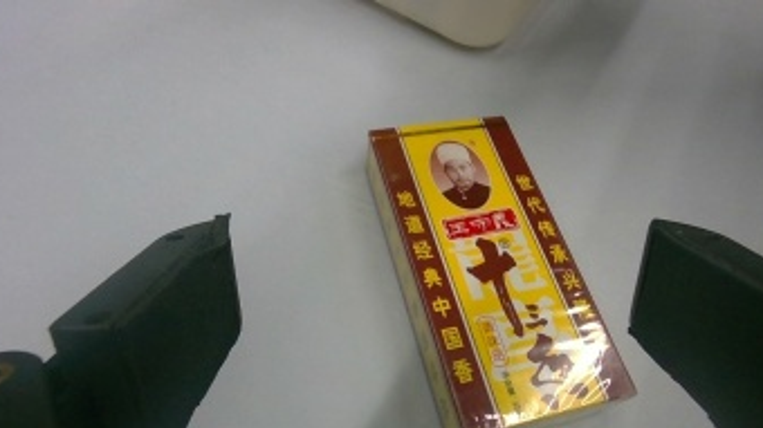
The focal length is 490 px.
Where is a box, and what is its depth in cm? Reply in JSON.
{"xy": [517, 346], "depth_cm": 15.3}
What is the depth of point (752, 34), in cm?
30.5
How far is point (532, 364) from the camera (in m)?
0.151
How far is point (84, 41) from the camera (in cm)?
22.3
